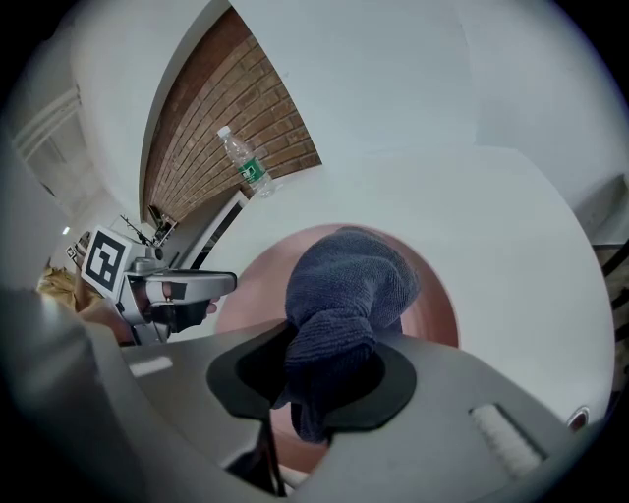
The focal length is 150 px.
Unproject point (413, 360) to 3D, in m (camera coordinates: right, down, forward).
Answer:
(0.042, 0.048, 0.046)

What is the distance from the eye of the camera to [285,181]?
18.05 inches

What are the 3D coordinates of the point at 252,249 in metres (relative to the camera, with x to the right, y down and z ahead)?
(-0.131, 0.008, 0.305)

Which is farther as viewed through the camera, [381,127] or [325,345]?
[381,127]

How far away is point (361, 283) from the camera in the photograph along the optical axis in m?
0.082

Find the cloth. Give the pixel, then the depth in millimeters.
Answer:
(344, 290), 78 millimeters

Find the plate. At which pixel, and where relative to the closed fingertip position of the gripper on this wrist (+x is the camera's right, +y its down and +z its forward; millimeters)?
(433,296), offset (106, -11, -8)

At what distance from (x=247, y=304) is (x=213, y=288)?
5.4 cm

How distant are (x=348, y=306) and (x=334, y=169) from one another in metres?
0.384

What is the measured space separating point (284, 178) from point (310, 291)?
0.485m

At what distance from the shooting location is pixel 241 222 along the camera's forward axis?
16.19 inches

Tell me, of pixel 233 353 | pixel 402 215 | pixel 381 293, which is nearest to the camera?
pixel 233 353

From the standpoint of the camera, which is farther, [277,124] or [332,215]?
[277,124]

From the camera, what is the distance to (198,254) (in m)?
0.652

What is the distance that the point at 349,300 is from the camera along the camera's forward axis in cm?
7.5

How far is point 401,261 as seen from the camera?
99mm

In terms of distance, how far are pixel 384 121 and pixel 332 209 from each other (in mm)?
262

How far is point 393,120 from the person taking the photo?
0.849 ft

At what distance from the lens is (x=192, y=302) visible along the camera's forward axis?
137 mm
